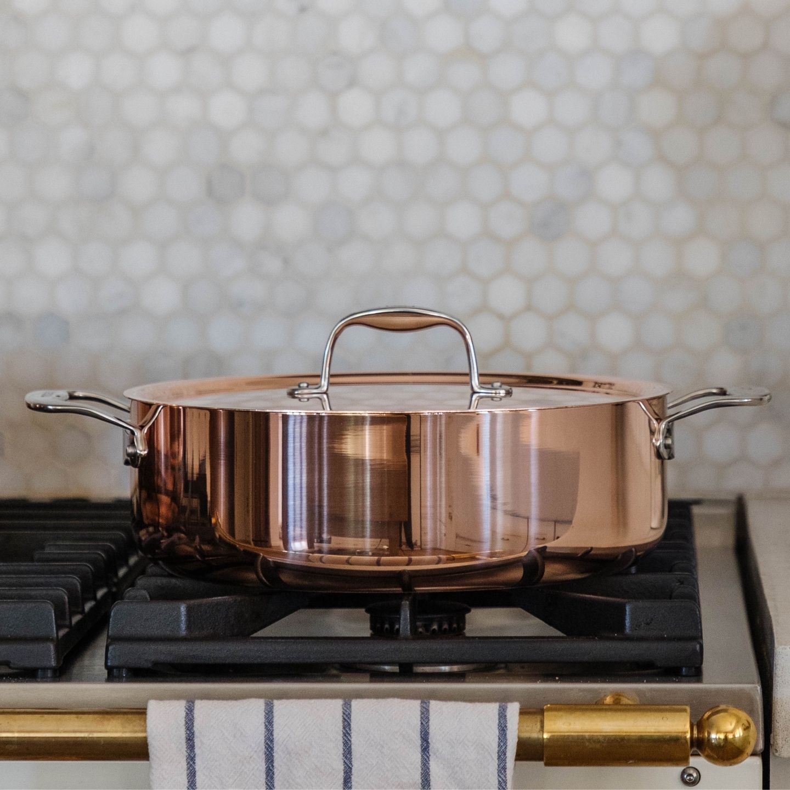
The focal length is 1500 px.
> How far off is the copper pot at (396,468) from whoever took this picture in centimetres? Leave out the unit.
72.2
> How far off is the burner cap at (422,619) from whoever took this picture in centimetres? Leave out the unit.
79.6
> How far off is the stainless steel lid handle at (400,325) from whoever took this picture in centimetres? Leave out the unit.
81.3
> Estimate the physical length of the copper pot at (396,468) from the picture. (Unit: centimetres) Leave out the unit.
36.5
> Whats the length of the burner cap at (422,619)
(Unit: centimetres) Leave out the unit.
5.1
